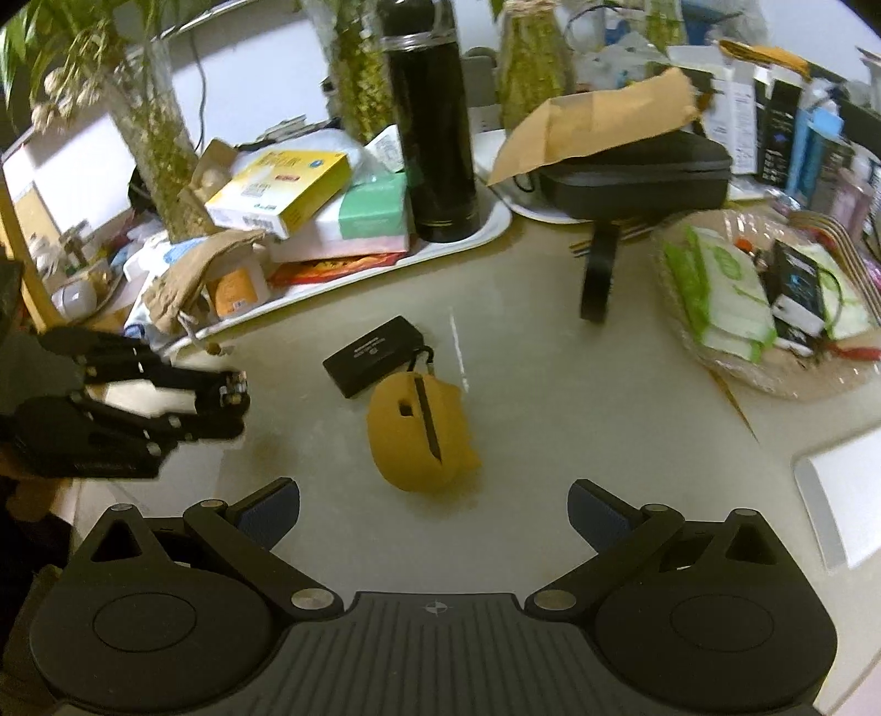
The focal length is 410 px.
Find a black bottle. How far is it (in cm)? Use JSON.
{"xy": [420, 45], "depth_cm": 23.4}
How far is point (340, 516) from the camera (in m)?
0.226
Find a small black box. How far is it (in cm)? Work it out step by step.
Location: (368, 359)
Edge pixels: (334, 380), (417, 329)
Span in pixels = sqrt((417 - 334)^2 + (380 - 329)^2) = 97 px
Real span: about 6.8 cm
Distance from the camera = focal length * real span / span in pixels = 410 * 6.8 / 97 = 28.7 cm
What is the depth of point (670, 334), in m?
0.270
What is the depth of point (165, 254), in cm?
39.4
